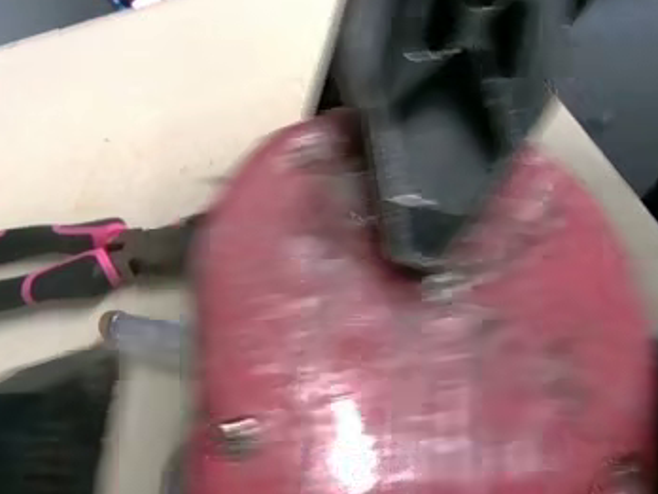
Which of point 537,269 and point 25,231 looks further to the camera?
point 25,231

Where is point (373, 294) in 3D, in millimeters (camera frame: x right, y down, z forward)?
(5, 6, 87)

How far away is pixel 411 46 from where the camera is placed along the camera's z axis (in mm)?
91

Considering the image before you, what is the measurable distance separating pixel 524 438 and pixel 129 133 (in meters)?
0.405

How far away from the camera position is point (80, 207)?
1.306 ft

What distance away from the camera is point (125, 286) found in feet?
1.099

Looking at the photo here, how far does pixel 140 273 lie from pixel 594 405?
282 millimetres

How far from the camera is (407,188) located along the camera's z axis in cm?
8.6

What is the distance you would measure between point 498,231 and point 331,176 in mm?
21

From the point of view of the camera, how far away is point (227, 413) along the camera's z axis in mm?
80

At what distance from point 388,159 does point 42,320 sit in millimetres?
282

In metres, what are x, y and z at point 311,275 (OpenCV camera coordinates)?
(-0.002, 0.003, 0.087)

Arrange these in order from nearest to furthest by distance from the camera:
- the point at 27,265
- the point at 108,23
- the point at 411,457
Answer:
the point at 411,457 → the point at 27,265 → the point at 108,23

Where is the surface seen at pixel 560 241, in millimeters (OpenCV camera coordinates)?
(28, -1, 90)

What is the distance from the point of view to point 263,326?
85 millimetres

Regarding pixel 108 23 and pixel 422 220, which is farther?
pixel 108 23

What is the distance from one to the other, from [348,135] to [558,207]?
0.088ft

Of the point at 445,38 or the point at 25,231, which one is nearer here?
the point at 445,38

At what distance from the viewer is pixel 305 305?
0.086 metres

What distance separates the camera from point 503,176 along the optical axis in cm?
9.0

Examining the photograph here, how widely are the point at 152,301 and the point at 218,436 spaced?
0.251 metres

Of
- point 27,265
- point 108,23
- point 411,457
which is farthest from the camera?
point 108,23

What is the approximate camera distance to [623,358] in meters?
0.084
